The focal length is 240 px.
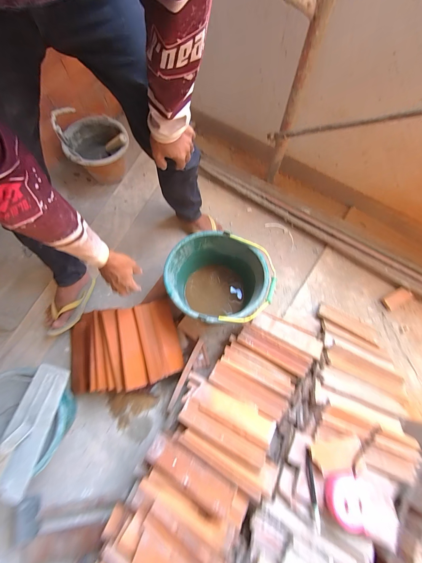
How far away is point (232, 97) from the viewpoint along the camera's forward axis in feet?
3.092

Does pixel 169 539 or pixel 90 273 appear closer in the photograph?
pixel 169 539

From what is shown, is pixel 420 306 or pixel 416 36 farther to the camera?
pixel 420 306

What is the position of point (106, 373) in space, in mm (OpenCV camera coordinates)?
(-302, 266, 696)

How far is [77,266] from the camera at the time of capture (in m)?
0.846

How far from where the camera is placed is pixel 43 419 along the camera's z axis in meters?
0.615

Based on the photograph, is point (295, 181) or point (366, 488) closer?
point (366, 488)

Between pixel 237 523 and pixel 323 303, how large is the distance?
0.683m

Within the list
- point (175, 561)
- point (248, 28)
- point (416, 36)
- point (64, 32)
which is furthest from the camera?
point (248, 28)

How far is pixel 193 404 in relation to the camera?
66.4 cm

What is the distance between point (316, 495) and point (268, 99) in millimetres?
1180

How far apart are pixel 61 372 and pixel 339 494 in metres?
0.724

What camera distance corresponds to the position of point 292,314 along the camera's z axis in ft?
2.918

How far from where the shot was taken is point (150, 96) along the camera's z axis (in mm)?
472

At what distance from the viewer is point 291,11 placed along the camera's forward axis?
2.236ft

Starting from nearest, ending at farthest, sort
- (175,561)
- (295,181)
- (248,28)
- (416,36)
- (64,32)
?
(64,32) < (175,561) < (416,36) < (248,28) < (295,181)

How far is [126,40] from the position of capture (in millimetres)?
438

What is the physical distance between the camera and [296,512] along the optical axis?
541mm

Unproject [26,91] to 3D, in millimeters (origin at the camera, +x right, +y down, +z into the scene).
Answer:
(-355, -363, 461)

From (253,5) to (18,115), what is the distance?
766mm

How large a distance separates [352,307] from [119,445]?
3.067 ft

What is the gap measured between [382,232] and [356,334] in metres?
0.449

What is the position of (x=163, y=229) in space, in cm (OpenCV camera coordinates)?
(-20.3, -22.2, 101.9)
